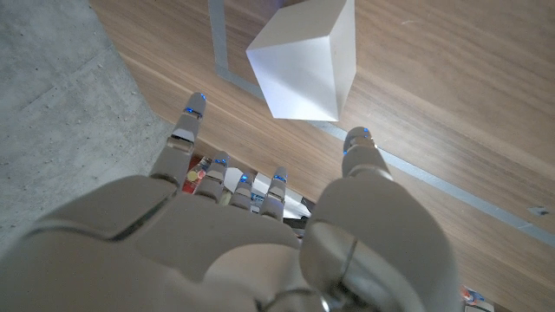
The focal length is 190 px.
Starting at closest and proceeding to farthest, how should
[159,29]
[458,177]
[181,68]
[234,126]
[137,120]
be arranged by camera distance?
[458,177] < [159,29] < [181,68] < [234,126] < [137,120]

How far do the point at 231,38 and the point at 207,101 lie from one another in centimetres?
14.7

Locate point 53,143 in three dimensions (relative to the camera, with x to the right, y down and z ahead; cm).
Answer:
(-37.7, -2.7, 32.9)

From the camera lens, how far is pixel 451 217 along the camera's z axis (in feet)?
0.975

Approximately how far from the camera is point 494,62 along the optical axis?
0.142 m

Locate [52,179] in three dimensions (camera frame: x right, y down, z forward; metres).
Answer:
(-0.407, 0.033, 0.354)

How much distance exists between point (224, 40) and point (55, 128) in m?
0.330

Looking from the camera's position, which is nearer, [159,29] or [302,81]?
[302,81]

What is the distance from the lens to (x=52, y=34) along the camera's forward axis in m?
0.267

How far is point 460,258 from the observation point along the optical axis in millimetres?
381

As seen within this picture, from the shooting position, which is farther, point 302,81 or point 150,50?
point 150,50

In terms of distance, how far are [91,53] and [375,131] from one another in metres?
0.457

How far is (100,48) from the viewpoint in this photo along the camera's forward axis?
1.080 feet

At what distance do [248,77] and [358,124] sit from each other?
0.153 m

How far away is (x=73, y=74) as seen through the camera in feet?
1.019

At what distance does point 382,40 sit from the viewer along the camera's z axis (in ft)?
0.527

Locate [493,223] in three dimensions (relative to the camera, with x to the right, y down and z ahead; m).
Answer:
(0.305, 0.080, 0.267)

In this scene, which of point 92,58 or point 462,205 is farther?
point 92,58

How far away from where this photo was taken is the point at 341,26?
13.2 cm

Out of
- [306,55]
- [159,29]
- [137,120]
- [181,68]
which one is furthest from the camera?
[137,120]

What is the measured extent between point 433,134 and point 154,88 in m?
0.472

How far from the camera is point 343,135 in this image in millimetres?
263

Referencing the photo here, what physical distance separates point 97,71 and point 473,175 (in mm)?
581
